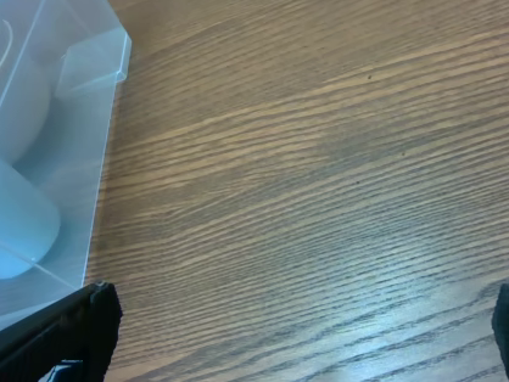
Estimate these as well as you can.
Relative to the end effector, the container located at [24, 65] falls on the left.
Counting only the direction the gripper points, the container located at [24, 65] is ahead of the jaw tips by 16.7 cm.
